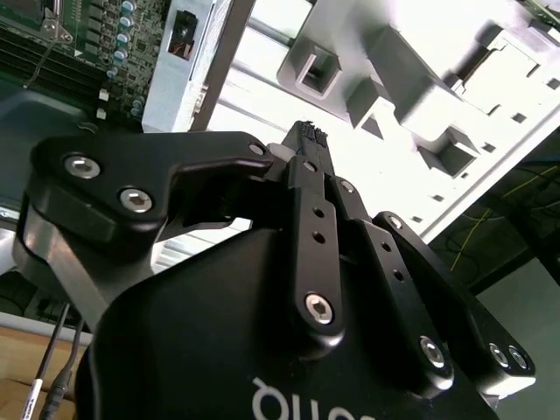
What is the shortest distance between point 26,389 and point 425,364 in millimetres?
1390

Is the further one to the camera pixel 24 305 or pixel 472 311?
pixel 24 305

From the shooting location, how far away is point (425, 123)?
20.2 centimetres

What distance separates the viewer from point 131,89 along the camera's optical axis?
318 millimetres

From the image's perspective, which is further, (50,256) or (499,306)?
(499,306)

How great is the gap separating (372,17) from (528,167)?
1.375 m

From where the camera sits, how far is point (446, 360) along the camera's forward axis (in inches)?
2.99

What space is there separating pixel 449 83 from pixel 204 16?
260 millimetres

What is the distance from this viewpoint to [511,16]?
0.287 metres

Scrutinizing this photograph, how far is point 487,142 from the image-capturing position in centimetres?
37.2

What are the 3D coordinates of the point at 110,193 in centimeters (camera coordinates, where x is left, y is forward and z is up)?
(3.5, 7.2, 0.3)

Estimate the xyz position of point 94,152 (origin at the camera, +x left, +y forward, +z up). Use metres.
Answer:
(0.042, 0.079, 0.013)

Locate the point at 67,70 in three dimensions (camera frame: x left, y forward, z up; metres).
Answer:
(0.188, 0.306, 0.124)

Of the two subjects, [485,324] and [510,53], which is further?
[510,53]

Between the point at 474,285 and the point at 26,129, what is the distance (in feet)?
6.734

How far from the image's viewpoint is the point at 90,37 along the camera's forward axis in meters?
0.283

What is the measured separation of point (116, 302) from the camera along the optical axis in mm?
61

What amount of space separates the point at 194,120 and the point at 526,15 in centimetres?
30.2

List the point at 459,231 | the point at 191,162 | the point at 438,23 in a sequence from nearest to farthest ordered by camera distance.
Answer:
the point at 191,162, the point at 438,23, the point at 459,231

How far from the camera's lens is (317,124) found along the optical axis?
36.1cm

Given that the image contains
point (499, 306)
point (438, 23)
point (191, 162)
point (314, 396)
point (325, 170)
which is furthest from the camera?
point (499, 306)

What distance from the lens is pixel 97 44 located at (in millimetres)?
290

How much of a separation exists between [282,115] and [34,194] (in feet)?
0.995
